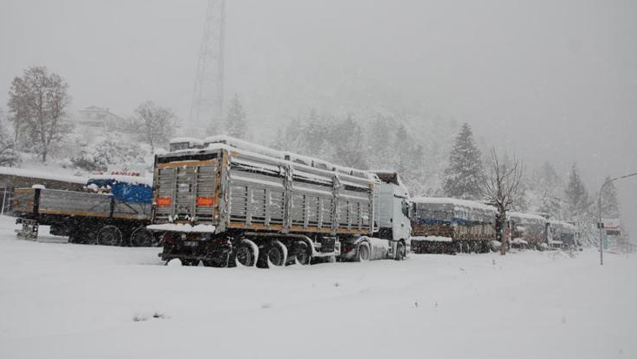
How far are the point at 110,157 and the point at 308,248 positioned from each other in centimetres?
4649

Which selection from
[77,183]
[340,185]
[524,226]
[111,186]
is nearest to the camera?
[340,185]

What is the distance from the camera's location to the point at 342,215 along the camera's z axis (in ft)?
56.9

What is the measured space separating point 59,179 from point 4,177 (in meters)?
9.05

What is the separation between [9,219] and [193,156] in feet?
90.1

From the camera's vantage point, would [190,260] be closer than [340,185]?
Yes

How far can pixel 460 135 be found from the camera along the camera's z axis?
6371 cm

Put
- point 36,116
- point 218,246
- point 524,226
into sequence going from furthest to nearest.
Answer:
point 36,116 → point 524,226 → point 218,246

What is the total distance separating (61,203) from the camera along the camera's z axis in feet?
61.1

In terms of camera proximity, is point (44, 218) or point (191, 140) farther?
point (44, 218)

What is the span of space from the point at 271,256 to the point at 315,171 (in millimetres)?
3431

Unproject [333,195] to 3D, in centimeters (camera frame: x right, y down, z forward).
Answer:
(56, 60, 1677)

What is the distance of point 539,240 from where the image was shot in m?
47.9

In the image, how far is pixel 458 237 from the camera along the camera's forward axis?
30.7m

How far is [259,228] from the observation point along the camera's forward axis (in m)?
13.2

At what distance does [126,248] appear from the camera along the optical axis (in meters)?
18.6

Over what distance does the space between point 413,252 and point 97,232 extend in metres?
19.6

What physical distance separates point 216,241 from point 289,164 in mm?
3574

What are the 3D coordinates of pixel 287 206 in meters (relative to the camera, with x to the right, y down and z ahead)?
(-0.97, 0.84, 14.29)

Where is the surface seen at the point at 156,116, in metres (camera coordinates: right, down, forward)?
(-27.59, -10.73, 76.99)

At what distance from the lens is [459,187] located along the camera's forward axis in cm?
6004

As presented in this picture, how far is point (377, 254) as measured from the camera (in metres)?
19.7

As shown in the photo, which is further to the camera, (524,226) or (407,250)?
(524,226)
